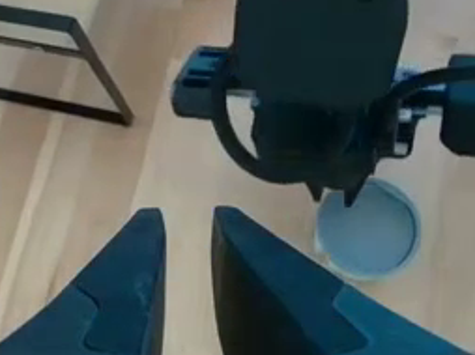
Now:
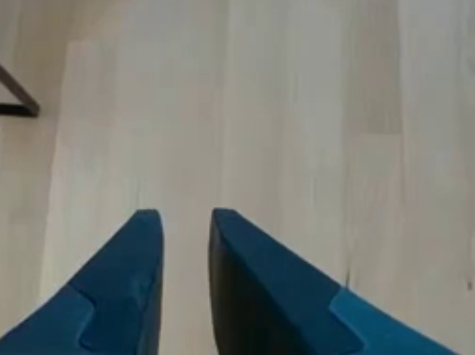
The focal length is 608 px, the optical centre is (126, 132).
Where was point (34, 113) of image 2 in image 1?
[128, 122]
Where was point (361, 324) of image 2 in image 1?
on the gripper
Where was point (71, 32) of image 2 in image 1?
[175, 48]
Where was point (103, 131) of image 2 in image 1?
[194, 150]
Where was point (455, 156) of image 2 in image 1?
out of view
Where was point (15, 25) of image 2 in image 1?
[121, 34]
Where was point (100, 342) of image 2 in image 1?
on the gripper
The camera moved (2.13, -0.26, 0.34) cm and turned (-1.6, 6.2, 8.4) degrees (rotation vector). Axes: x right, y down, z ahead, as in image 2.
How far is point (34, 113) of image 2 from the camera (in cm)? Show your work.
Same point in image 1: (128, 122)
Lens distortion: small
Without the rotation = (128, 122) rotated by (1.6, -6.2, -8.4) degrees = (59, 110)
Shift in x = 59 - 34 = 25 px
Pixels from centre = 59 - 126 = -67 px
Depth = (focal length · move right - pixels from centre · move ahead) / shift = (608 · 2.13 - (-67) · 0.34) / 25 = (1295.04 - (-22.78)) / 25 = 1317.82 / 25 = 52.7 cm
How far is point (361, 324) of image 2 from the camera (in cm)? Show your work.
Same point in image 1: it moves with the camera, so can't triangulate
Estimated depth ≈ 6.5 cm
